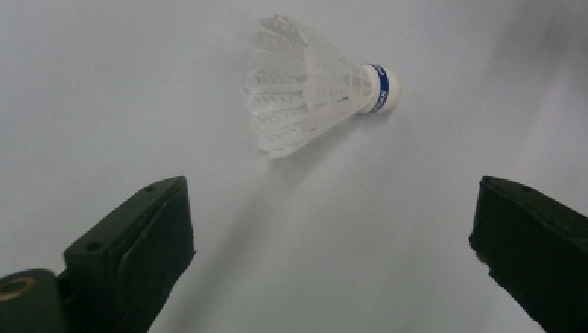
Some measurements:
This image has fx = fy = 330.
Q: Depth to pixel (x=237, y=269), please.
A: 15.4 centimeters
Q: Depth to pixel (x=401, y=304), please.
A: 16.5 centimeters
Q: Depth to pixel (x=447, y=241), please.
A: 18.1 centimeters
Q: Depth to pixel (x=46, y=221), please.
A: 14.4 centimeters
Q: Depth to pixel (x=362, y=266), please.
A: 16.7 centimeters
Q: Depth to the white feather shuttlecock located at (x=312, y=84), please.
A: 13.3 centimeters
